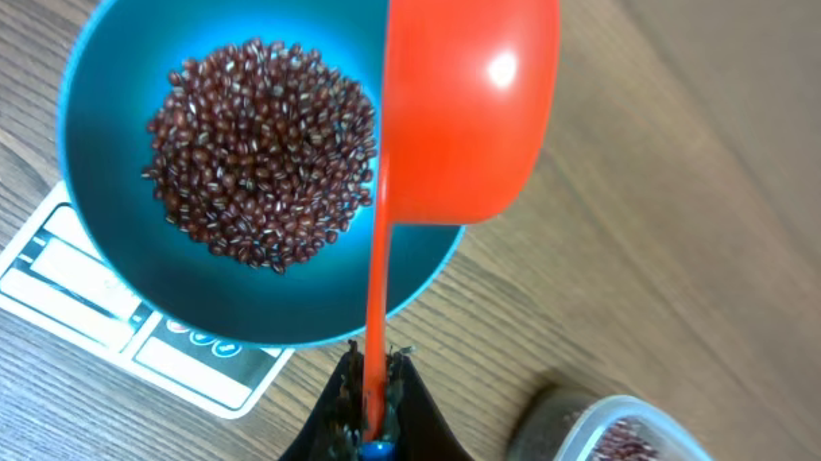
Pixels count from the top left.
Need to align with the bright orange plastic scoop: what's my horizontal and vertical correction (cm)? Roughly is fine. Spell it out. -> Two centimetres to the right, seven centimetres up.
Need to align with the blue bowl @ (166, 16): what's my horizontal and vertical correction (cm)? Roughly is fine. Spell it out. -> Nine centimetres to the left, seven centimetres up.
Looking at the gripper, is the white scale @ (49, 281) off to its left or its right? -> Left.
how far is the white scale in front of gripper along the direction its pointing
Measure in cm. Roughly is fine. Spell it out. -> Eleven centimetres.
